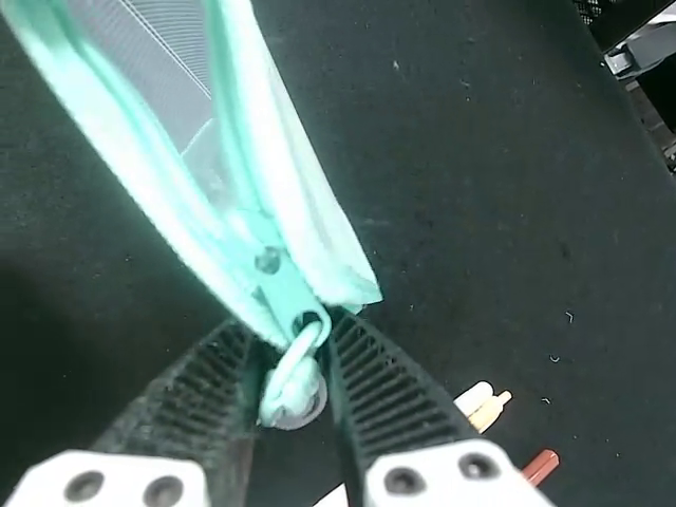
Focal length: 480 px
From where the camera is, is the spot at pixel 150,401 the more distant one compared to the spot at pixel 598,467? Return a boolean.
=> false
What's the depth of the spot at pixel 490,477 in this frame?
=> approx. 7.6 centimeters
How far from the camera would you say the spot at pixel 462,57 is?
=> approx. 37.2 centimeters
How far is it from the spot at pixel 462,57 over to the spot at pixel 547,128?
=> approx. 8.9 centimeters
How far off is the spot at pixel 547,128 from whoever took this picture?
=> approx. 38.3 centimeters
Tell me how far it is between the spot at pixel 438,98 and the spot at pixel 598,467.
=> approx. 28.1 centimeters
